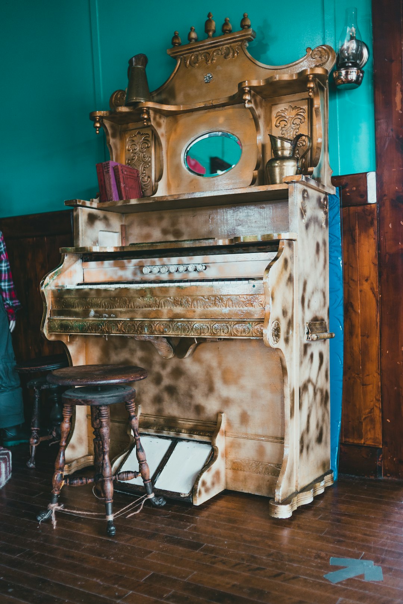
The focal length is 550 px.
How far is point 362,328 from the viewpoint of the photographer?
309 cm

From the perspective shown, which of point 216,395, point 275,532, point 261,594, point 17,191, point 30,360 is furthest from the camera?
point 17,191

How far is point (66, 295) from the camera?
2941 millimetres

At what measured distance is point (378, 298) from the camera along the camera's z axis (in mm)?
3041

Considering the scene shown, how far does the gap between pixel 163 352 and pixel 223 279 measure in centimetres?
56

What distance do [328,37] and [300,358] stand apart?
1.81 meters

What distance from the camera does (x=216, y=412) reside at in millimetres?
2998

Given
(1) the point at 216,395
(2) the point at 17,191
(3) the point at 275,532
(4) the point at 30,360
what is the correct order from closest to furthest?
1. (3) the point at 275,532
2. (1) the point at 216,395
3. (4) the point at 30,360
4. (2) the point at 17,191

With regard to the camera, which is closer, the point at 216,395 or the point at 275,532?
the point at 275,532

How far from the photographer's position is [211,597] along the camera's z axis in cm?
188

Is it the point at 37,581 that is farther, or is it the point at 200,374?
the point at 200,374

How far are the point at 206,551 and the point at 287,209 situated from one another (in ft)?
5.74

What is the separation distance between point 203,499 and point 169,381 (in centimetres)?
70

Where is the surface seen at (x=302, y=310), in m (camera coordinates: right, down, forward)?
(0.50, 0.04, 2.71)

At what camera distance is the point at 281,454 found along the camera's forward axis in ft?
9.11

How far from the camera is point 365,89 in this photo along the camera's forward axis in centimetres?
305

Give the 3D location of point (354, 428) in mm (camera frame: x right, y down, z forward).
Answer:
(869, 721, 3125)

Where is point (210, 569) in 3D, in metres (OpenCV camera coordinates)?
(0.03, 1.01, 2.08)

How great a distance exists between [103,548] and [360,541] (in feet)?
3.49

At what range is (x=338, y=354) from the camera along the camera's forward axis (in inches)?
120

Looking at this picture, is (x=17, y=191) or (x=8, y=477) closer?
(x=8, y=477)

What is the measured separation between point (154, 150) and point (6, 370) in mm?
1826

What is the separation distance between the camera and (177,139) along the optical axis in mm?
3367
